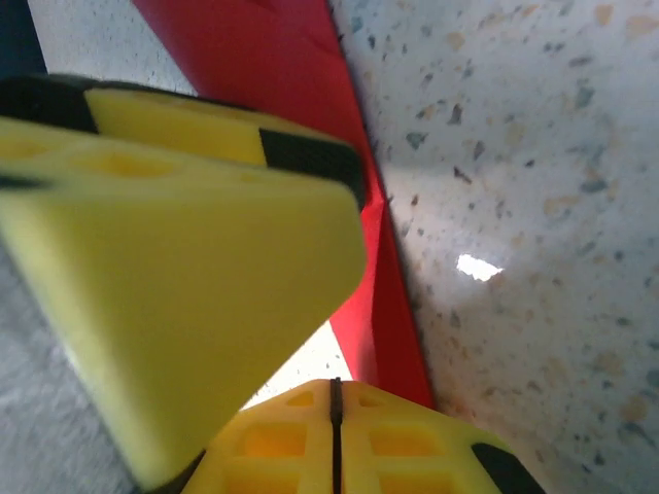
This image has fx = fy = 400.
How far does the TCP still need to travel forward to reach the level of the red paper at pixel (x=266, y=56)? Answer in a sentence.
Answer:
Along the tool axis, the red paper at pixel (x=266, y=56) sits beyond the tool tip by 45 millimetres.
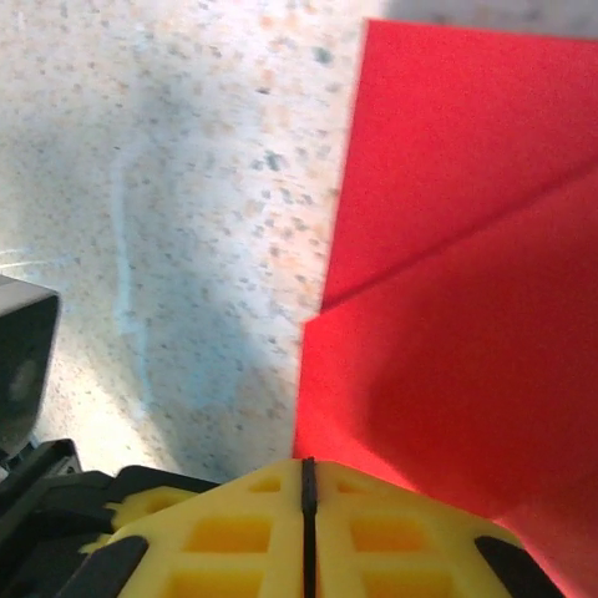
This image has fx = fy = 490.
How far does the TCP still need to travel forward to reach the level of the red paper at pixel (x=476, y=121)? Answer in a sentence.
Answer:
Along the tool axis, the red paper at pixel (x=476, y=121) sits beyond the tool tip by 12 millimetres.
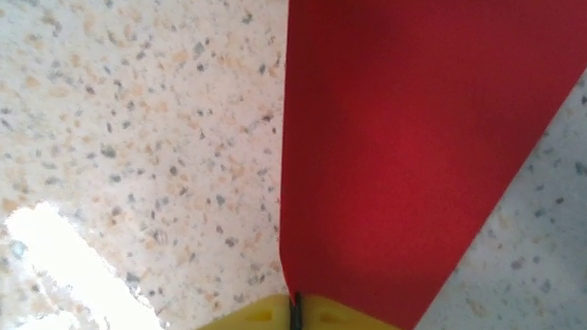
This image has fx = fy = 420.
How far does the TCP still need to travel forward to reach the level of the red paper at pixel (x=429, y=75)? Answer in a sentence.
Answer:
Along the tool axis, the red paper at pixel (x=429, y=75) sits beyond the tool tip by 53 millimetres.
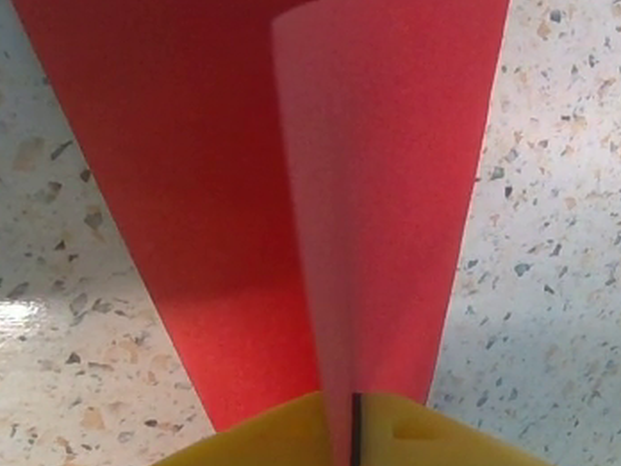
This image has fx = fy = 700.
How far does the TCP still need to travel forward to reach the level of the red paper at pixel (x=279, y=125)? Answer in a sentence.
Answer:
Along the tool axis, the red paper at pixel (x=279, y=125) sits beyond the tool tip by 32 millimetres.
